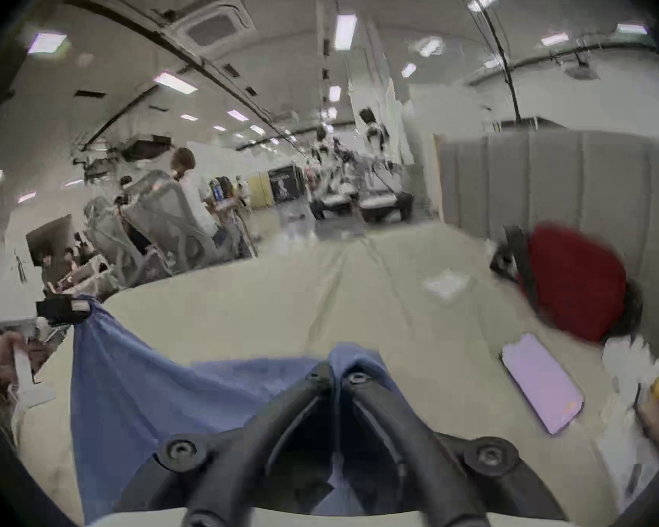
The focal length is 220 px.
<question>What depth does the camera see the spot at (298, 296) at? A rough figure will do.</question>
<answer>Looks like 58 centimetres.</answer>
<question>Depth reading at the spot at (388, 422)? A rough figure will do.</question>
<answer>It's about 6 centimetres away.</answer>
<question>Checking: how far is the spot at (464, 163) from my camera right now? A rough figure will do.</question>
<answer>Around 63 centimetres.</answer>
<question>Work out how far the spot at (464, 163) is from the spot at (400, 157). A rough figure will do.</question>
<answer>Close to 246 centimetres.</answer>
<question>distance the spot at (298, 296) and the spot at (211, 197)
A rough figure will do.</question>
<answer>roughly 123 centimetres</answer>
